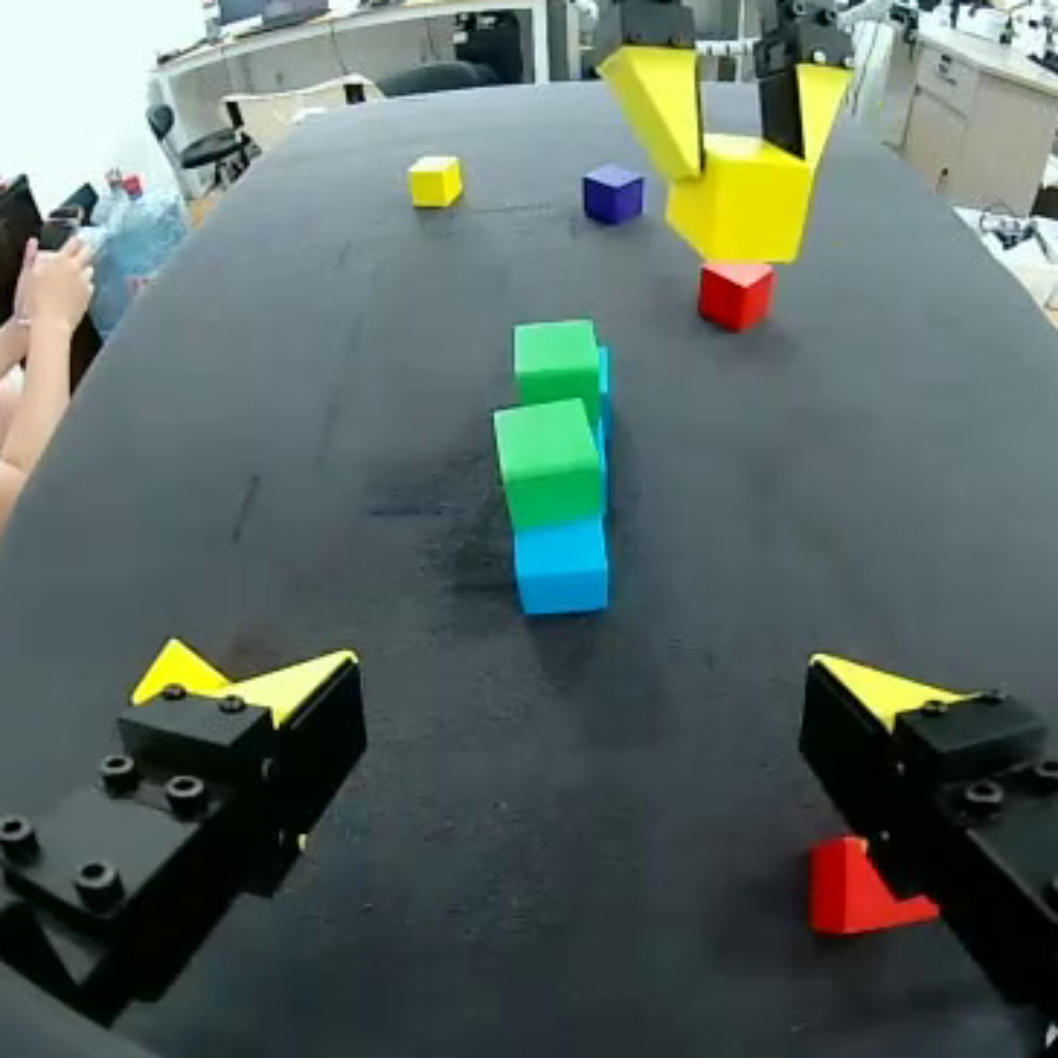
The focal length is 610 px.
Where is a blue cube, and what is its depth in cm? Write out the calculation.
Location: (562, 565)
Edges: (518, 572), (605, 564)
Apparent size = √((605 − 518)² + (572 − 564)²) = 87 px
Real size ≈ 2.9 cm
Distance = focal length × real size / apparent size = 610 × 2.9 / 87 = 20.3 cm
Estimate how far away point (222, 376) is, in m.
0.32
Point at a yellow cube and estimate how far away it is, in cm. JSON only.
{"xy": [440, 172], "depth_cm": 42.0}
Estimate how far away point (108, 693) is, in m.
0.19
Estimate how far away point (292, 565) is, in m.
0.23
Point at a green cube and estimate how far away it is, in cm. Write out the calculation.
Location: (542, 440)
Edges: (540, 406), (559, 521)
Apparent size = √((559 − 540)² + (521 − 406)²) = 117 px
Real size ≈ 3.9 cm
Distance = focal length × real size / apparent size = 610 × 3.9 / 117 = 20.3 cm
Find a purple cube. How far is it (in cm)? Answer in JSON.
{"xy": [614, 193], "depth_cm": 39.0}
